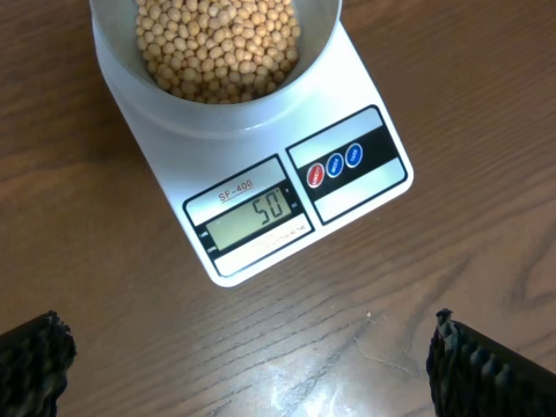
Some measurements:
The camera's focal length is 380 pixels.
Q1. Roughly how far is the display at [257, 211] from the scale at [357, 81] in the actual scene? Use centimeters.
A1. 11 cm

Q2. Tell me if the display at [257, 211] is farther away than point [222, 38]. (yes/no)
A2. yes

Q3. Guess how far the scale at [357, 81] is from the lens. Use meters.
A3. 0.25 m

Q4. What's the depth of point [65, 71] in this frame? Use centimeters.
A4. 24 cm

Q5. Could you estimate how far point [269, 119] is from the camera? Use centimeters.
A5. 23 cm

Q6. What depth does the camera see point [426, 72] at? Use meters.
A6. 0.28 m

